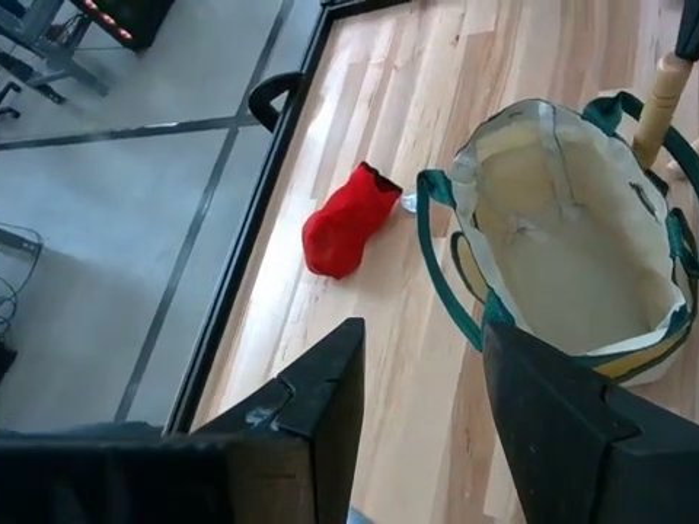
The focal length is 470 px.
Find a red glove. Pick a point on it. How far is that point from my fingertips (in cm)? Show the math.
Where the fingertips would meet: pixel (423, 348), depth ≈ 11.0 cm
Red glove: pixel (340, 227), depth ≈ 51.2 cm
Ahead = object depth − fingertip depth = 51.2 − 11.0 = 40.2 cm
Right of the fingertips ≈ -5.3 cm
Down from the fingertips ≈ -6.0 cm
Straight-line distance = √(ahead² + right² + down²) = √(40.2² + (-5.3)² + (-6.0)²) = 41.0 cm
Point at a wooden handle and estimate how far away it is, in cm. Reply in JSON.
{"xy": [673, 73], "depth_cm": 25.1}
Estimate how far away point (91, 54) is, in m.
3.278
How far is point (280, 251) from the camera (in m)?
0.612
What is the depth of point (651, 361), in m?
0.278
